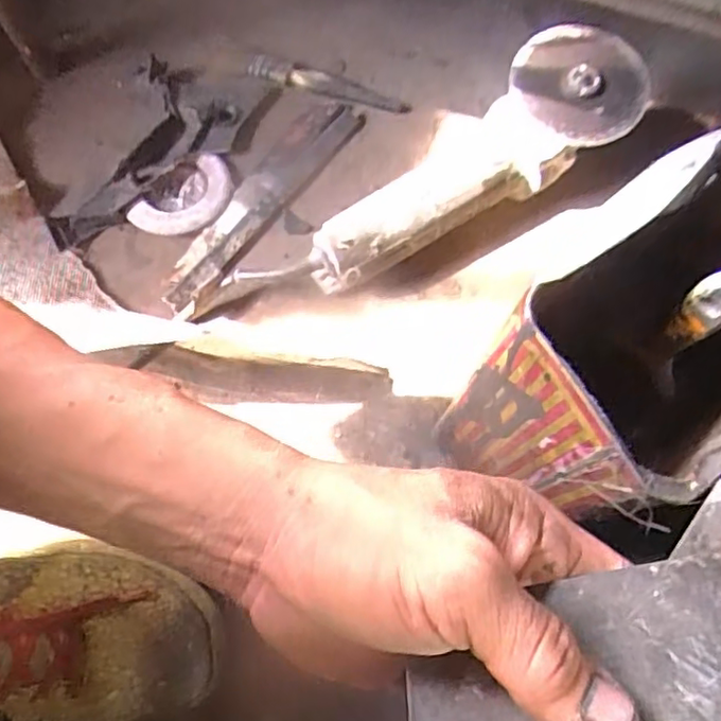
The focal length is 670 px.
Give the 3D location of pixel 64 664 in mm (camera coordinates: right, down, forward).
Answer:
(-177, 181, 399)

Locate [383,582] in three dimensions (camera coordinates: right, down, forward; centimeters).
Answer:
(0.6, 5.7, 17.1)

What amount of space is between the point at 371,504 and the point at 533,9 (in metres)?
0.497

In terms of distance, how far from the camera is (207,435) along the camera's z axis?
0.208 meters

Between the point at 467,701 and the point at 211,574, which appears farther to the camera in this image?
the point at 211,574

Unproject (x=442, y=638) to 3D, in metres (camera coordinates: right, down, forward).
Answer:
(0.021, 0.071, 0.170)

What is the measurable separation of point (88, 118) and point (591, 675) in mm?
576

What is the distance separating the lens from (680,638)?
19.0 centimetres

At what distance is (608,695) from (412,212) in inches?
14.87

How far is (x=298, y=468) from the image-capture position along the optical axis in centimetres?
19.4

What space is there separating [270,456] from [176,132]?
450mm

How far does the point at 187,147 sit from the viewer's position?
56.9 cm

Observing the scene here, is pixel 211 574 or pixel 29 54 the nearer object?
pixel 211 574

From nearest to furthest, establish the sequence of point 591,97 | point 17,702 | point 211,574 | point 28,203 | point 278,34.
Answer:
1. point 211,574
2. point 17,702
3. point 591,97
4. point 28,203
5. point 278,34

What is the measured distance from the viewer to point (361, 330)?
1.791ft

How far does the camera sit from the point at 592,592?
0.198m

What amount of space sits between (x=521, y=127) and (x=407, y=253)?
0.125 m

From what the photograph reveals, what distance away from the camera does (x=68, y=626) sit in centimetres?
40.8

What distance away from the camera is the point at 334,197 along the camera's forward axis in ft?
1.839

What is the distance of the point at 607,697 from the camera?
0.173 m

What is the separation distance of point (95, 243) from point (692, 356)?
452 millimetres

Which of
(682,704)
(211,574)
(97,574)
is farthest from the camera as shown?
(97,574)
